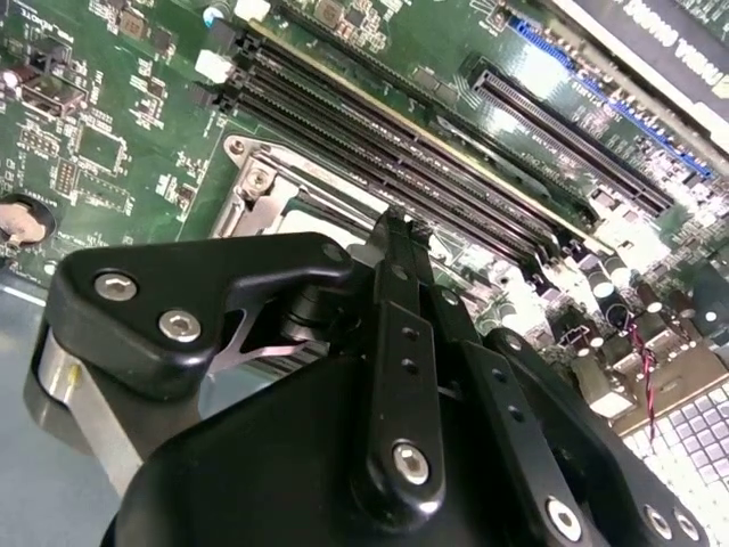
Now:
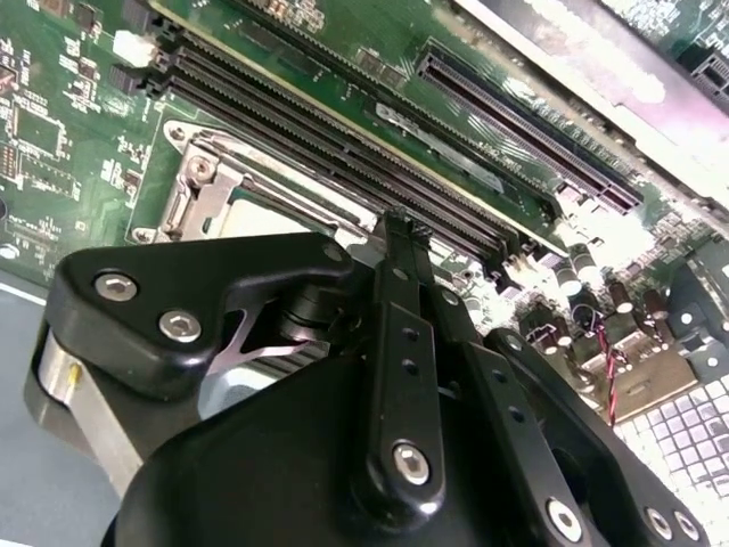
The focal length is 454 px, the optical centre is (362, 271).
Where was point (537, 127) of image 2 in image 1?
[579, 135]
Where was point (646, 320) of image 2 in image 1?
[672, 320]
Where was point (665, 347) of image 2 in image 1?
[693, 344]
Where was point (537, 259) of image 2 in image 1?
[577, 261]
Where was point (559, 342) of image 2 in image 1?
[592, 343]
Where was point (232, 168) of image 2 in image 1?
[288, 180]
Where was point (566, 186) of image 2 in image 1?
[600, 192]
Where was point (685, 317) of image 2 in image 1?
[709, 315]
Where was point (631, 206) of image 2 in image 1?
[663, 209]
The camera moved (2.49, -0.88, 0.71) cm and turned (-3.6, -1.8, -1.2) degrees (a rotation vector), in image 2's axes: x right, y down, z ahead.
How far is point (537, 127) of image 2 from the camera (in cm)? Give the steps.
Match in image 1: (579, 135)
Lens distortion: small
Corrected for the turn = (579, 135) rotated by (3.6, 1.8, 1.2) degrees = (605, 106)
Shift in x = 605 - 537 = 68 px
Pixels from centre = 605 - 362 = 243 px
Depth = (focal length * move right - pixels from centre * move ahead) / shift = (454 * 2.49 - 243 * 0.71) / 68 = (1130.46 - 172.53) / 68 = 957.93 / 68 = 14.1 cm
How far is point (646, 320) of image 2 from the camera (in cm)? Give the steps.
Match in image 1: (672, 320)
Lens distortion: small
Corrected for the turn = (672, 320) rotated by (3.6, 1.8, 1.2) degrees = (691, 299)
Shift in x = 691 - 646 = 45 px
Pixels from centre = 691 - 362 = 329 px
Depth = (focal length * move right - pixels from centre * move ahead) / shift = (454 * 2.49 - 329 * 0.71) / 45 = (1130.46 - 233.59) / 45 = 896.87 / 45 = 19.9 cm
